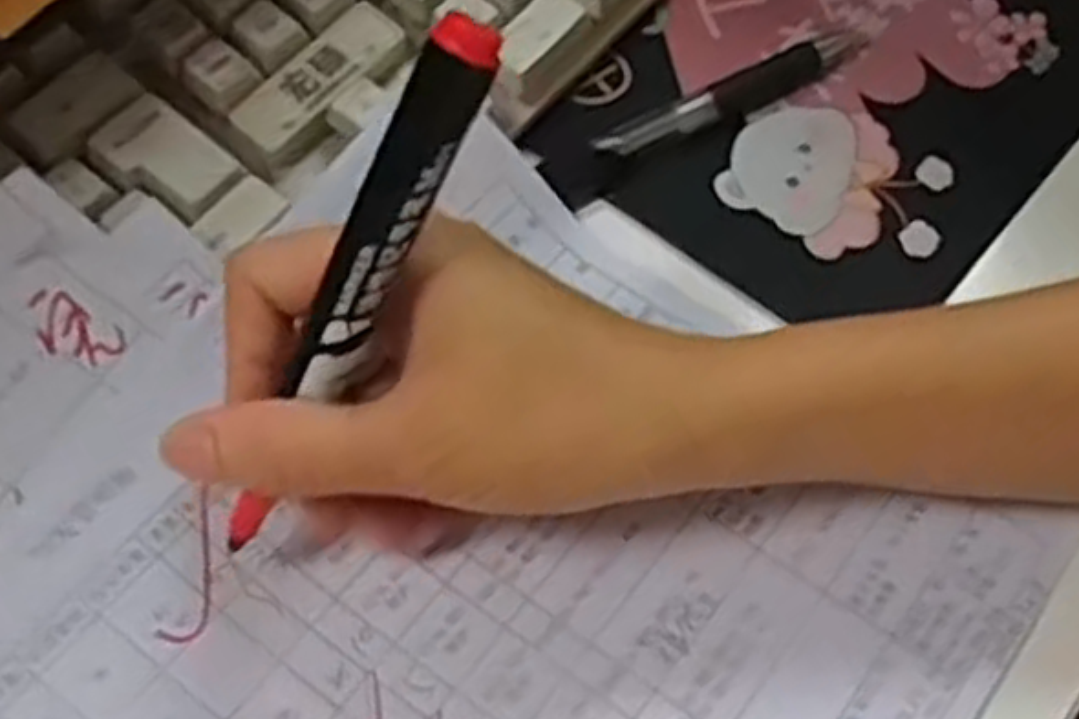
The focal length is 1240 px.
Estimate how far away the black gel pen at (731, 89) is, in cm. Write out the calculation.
Opposite edges: (603, 156), (862, 35)
Actual size across the line of sight ≈ 8.9 cm
Size in pixels = √((862 − 603)² + (156 − 35)²) = 286 px
Depth = focal length × actual size ÷ size in pixels = 1240 × 8.9 ÷ 286 = 38.6 cm
